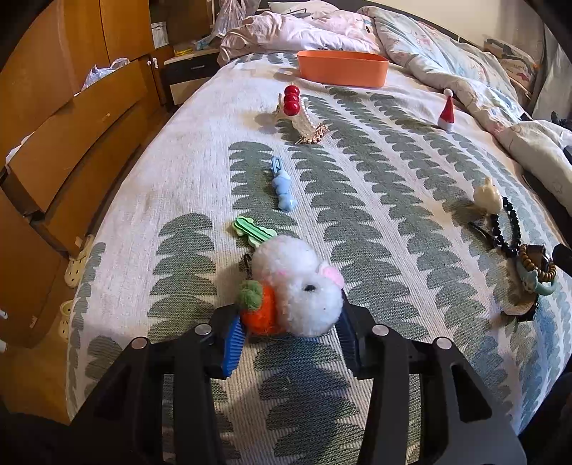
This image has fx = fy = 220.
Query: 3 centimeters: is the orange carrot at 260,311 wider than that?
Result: Nope
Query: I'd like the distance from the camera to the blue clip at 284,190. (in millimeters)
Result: 173 millimeters, roughly.
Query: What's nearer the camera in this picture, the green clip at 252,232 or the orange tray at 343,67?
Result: Looks like the green clip.
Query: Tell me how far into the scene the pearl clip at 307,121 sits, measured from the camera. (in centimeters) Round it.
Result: The camera is 23 centimeters from the pearl clip at 307,121.
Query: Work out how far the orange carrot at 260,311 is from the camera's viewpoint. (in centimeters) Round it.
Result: It's roughly 9 centimeters from the lens.
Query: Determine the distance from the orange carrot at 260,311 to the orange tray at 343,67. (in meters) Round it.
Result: Around 0.46 meters, point to point.
